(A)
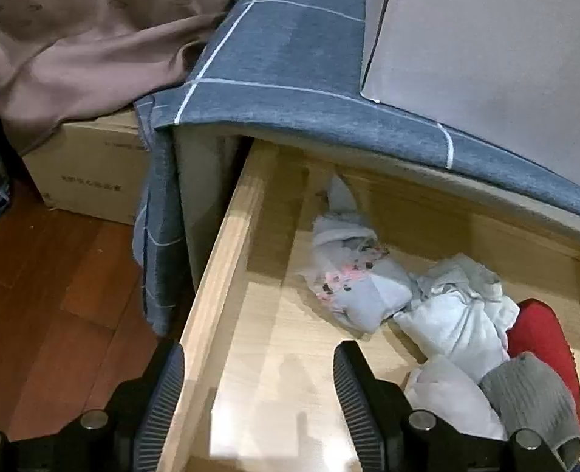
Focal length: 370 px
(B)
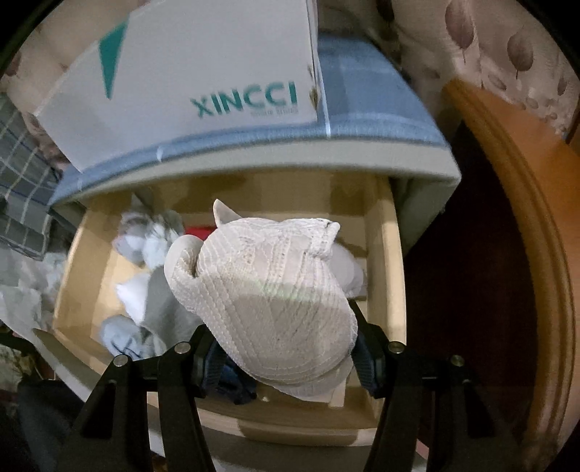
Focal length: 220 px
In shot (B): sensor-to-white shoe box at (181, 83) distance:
10.4 centimeters.
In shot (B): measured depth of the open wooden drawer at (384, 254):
16.6 centimeters.
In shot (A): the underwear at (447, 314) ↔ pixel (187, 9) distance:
51.1 centimeters.
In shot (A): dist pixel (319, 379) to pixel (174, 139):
17.6 centimeters.
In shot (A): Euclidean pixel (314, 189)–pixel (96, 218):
49.9 centimeters.
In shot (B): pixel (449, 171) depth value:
11.5 centimeters.
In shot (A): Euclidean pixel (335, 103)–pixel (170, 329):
35.4 centimeters.
